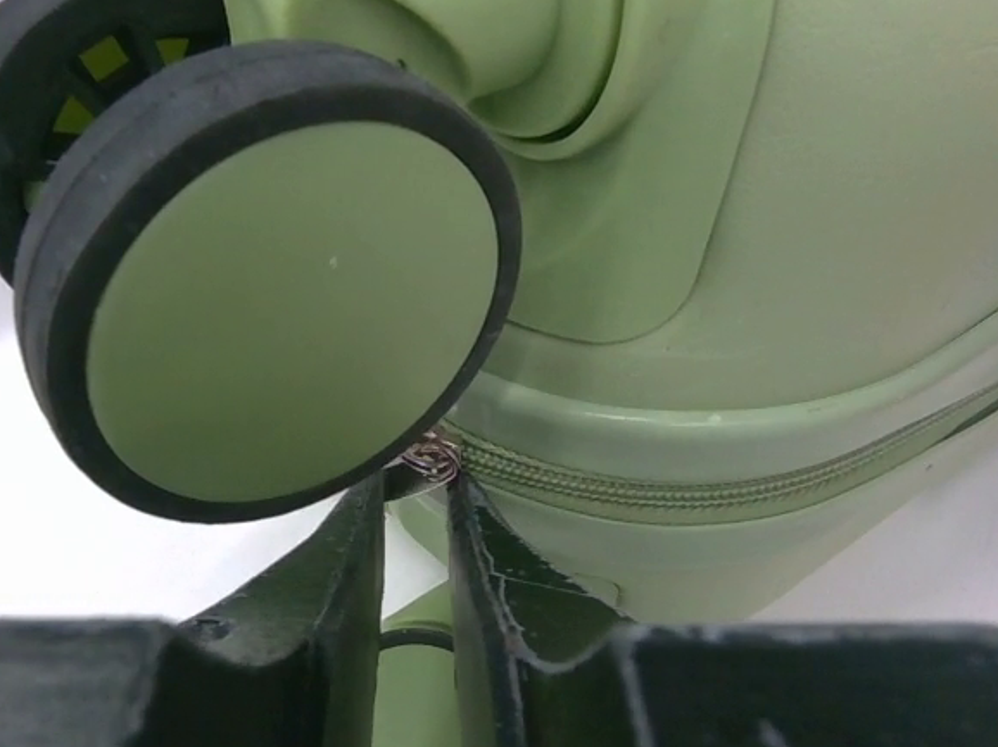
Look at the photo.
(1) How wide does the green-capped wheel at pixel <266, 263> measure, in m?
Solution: 0.050 metres or so.
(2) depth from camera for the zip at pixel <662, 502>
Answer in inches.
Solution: Roughly 5.3 inches from the viewpoint.
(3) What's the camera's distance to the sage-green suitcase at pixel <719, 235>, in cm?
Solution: Roughly 10.2 centimetres from the viewpoint.
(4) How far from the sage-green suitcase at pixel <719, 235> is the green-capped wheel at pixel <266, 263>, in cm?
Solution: It comes to 6.5 centimetres.
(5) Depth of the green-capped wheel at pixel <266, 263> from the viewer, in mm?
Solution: Maybe 71 millimetres.
